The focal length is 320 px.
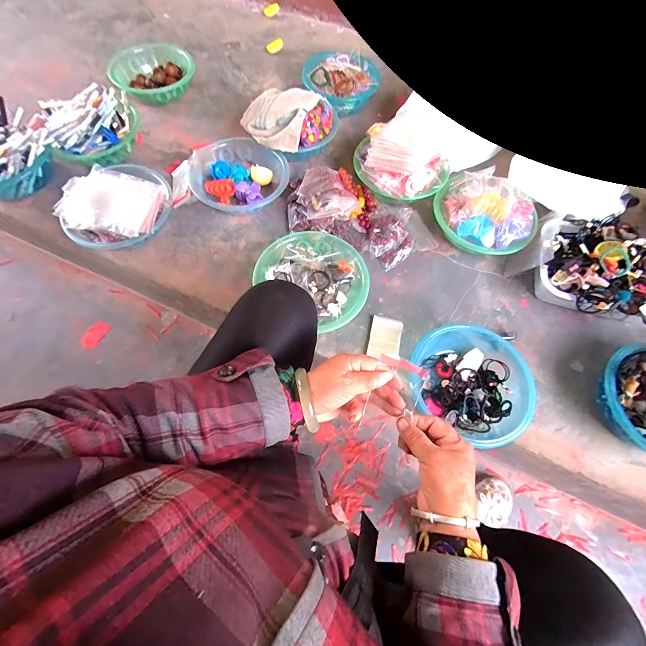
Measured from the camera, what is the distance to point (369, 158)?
76.2 centimetres

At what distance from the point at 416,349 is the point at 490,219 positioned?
1.163ft

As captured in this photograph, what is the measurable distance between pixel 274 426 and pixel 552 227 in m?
0.76

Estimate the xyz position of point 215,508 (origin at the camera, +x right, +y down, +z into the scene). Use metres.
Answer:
(-0.072, 0.124, 0.214)

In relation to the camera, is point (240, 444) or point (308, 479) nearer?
point (240, 444)

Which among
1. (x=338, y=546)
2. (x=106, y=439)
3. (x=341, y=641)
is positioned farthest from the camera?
(x=338, y=546)

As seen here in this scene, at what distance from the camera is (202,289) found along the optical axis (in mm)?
746

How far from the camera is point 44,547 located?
149 millimetres

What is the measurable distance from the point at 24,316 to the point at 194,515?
41.55 inches

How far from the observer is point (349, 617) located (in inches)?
7.99

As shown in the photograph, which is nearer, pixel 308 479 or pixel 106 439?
pixel 106 439

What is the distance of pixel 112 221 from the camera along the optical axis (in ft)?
2.20

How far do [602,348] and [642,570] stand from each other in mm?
518

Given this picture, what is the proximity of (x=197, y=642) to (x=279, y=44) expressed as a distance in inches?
56.65

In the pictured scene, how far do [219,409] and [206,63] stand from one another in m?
1.21

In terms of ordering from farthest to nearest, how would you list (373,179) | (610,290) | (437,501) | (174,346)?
(174,346) → (373,179) → (610,290) → (437,501)

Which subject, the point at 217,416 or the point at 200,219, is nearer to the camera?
the point at 217,416

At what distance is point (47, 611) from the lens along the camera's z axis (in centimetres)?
12.5

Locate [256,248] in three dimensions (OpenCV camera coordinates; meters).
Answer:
(-0.163, -0.181, 0.777)

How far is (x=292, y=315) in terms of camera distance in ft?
1.47

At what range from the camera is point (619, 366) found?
0.61 metres

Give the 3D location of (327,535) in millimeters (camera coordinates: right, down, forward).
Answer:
(4, 184, 278)

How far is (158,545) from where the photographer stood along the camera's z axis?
0.570 ft
